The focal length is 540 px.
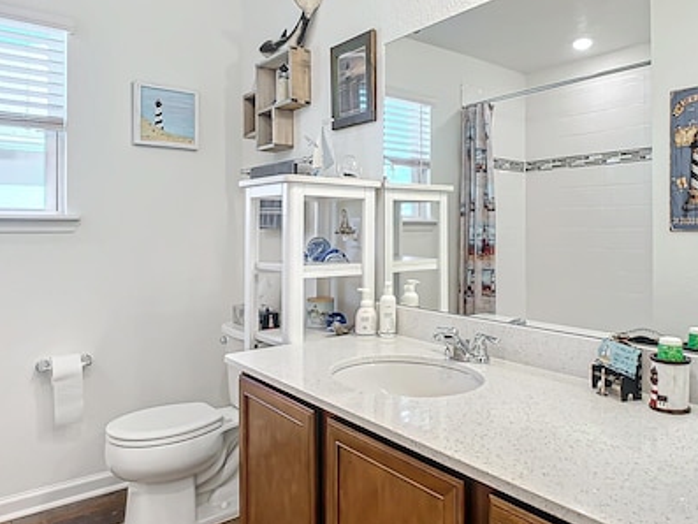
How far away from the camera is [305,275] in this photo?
1.91 meters

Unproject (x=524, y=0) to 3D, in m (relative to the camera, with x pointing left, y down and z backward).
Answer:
(-0.50, -0.75, -1.44)

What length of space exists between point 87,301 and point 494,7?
220 centimetres

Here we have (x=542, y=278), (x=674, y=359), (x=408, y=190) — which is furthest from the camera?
(x=408, y=190)

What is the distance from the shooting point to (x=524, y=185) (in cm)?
149

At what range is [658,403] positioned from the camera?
1066 mm

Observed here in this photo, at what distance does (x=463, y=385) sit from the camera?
149 centimetres

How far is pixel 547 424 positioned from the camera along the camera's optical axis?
104 cm

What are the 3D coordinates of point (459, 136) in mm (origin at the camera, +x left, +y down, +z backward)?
(-367, -414, -1710)

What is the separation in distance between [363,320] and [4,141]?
176cm

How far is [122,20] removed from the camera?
267cm

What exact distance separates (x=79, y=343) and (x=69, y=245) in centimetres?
45

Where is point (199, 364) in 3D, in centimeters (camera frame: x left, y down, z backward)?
(76, 53, -299)

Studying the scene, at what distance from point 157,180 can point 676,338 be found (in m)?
2.44

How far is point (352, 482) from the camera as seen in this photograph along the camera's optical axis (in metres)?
1.20

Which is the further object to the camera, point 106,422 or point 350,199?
point 106,422

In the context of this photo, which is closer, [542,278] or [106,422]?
[542,278]

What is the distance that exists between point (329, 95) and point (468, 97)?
2.65 ft

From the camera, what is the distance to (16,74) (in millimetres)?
2480

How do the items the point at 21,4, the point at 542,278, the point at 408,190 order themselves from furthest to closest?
the point at 21,4, the point at 408,190, the point at 542,278

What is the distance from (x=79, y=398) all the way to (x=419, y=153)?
6.08 ft

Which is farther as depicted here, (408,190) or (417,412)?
(408,190)

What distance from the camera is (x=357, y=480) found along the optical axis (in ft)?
3.89
